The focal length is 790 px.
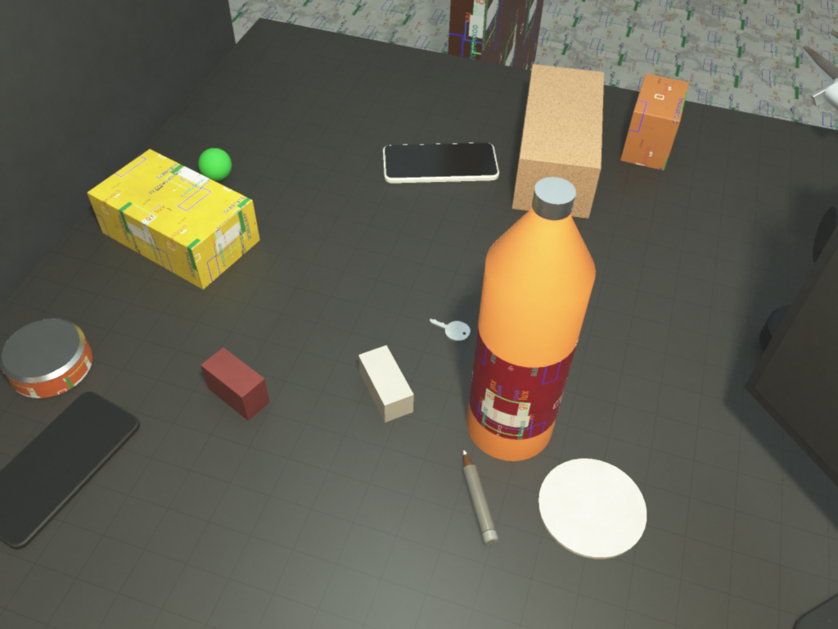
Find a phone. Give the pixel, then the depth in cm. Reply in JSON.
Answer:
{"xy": [60, 465], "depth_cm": 75.8}

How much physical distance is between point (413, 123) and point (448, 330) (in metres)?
0.391

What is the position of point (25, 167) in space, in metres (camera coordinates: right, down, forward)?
(-0.484, -0.181, 0.968)

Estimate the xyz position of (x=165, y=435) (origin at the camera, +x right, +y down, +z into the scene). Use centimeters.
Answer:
(-25.5, 12.1, 79.1)

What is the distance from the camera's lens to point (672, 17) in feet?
9.264

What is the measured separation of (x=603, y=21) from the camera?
9.172 ft

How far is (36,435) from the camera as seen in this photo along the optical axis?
2.587ft

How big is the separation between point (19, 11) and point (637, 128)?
2.515ft

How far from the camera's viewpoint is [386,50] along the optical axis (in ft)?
4.138

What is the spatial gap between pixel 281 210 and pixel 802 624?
727 millimetres

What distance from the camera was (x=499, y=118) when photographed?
1149 millimetres

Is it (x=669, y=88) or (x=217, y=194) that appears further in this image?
(x=669, y=88)

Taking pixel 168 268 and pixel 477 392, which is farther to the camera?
pixel 168 268

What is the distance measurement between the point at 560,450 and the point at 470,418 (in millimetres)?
97

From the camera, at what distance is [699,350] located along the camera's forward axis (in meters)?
0.876

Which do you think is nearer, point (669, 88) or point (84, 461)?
point (84, 461)

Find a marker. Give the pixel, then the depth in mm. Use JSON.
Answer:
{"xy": [479, 501], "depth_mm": 736}

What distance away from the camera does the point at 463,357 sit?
863mm

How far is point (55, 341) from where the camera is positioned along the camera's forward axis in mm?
822
